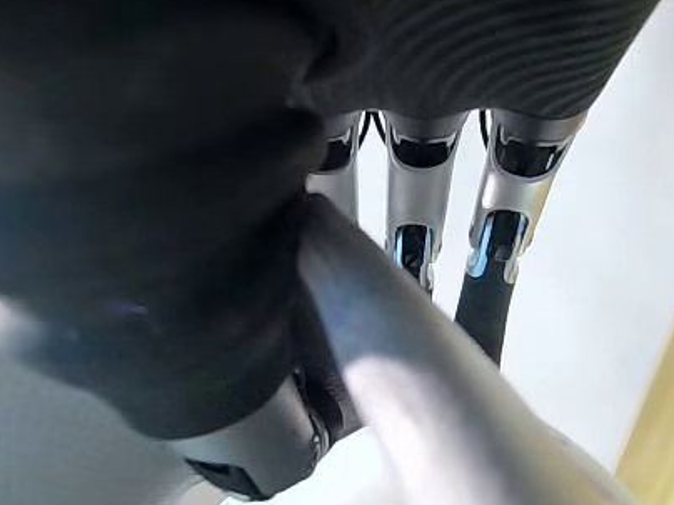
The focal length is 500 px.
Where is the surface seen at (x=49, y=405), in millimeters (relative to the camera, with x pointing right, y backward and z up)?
(-42, -73, -22)

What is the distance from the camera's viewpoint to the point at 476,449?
5.9 cm

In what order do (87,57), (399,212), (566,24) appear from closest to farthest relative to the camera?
(87,57)
(566,24)
(399,212)

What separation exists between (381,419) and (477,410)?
0.042 feet

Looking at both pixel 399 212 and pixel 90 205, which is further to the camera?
pixel 399 212

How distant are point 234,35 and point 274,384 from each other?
0.048m

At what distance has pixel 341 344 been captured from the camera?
0.070 m

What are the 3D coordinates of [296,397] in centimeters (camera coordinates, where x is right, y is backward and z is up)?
(-0.7, -8.2, -2.4)

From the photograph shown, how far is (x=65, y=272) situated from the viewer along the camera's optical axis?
1.99 inches

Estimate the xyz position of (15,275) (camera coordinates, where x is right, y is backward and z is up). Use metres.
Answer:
(-0.030, -0.050, -0.002)

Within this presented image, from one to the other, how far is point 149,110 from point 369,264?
0.038m

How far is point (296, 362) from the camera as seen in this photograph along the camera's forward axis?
0.079 meters

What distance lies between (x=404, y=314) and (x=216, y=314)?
0.026 meters

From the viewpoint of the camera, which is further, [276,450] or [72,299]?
[276,450]

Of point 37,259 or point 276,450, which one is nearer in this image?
point 37,259

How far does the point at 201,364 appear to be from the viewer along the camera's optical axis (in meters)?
0.065

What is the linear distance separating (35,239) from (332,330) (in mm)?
37

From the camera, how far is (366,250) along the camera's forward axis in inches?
3.06

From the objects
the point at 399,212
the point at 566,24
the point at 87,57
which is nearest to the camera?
the point at 87,57

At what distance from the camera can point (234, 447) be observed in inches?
2.99

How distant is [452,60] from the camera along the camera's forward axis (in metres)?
0.069

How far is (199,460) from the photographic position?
0.076 meters

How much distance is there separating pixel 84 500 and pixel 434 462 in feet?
0.178
